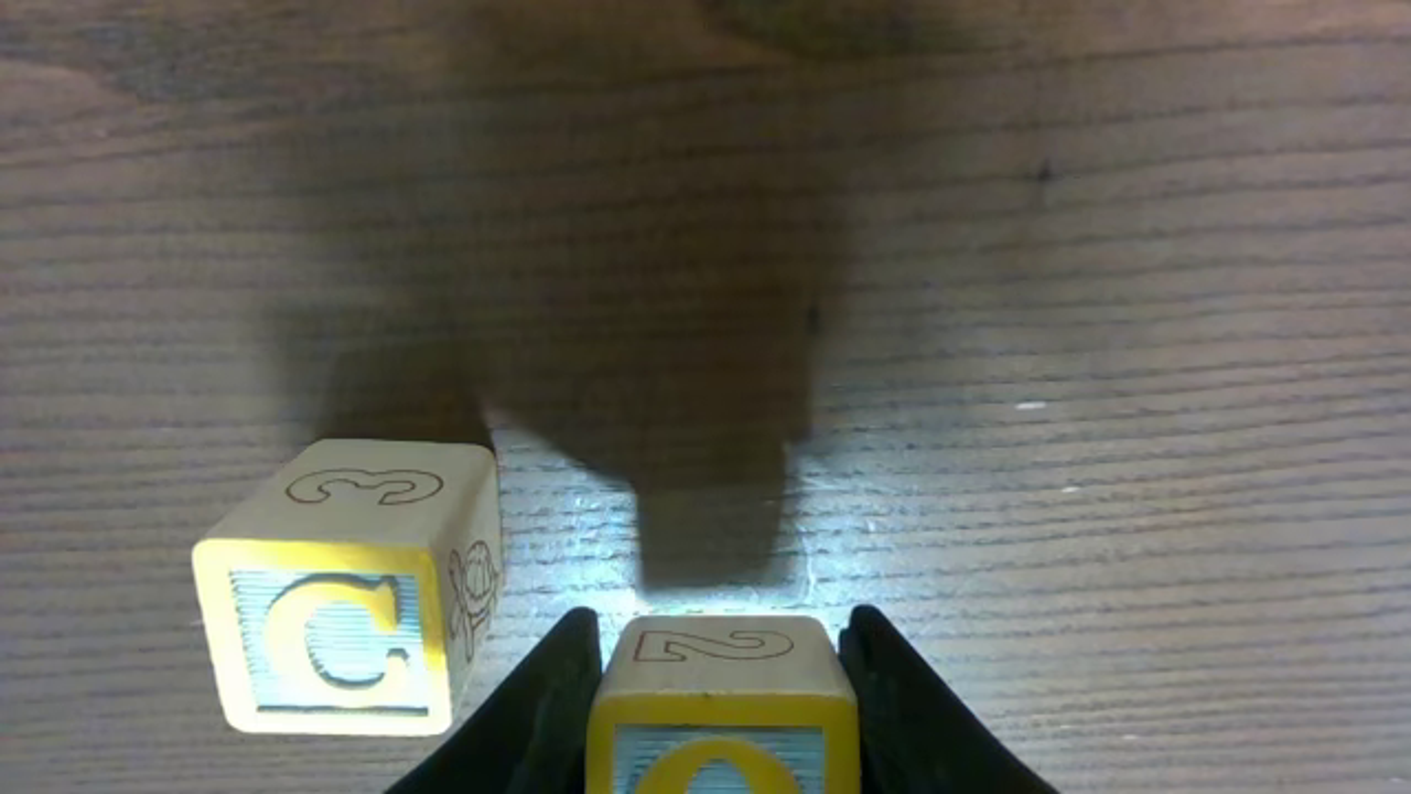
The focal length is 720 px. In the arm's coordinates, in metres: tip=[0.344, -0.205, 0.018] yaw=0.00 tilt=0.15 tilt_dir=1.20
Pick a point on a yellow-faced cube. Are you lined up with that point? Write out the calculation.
Yellow-faced cube: at (349, 572)
Going straight down, the gripper lands at: (696, 546)
Gap right in the picture ≈ -0.044 m
Gap up in the picture ≈ 0.014 m (measured parallel to the ground, though from here the point appears below the landing spot)
Picture right, in the arm's axes = (cos(yaw), sin(yaw)) = (cos(0.00), sin(0.00)) = (1.000, 0.000)
Picture up, in the arm's axes = (-sin(yaw), cos(yaw)) = (0.000, 1.000)
Move = gap right * picture right + gap up * picture up = -0.044 * (1.000, 0.000) + 0.014 * (0.000, 1.000) = (-0.044, 0.014) m
Goal = tip + move = (0.344, -0.205) + (-0.044, 0.014) = (0.300, -0.191) m
Distance to move = sqrt((-0.044)^2 + 0.014^2) = 0.046 m
Lined up (within 0.02 m)? 0.046 >= 0.02, so no
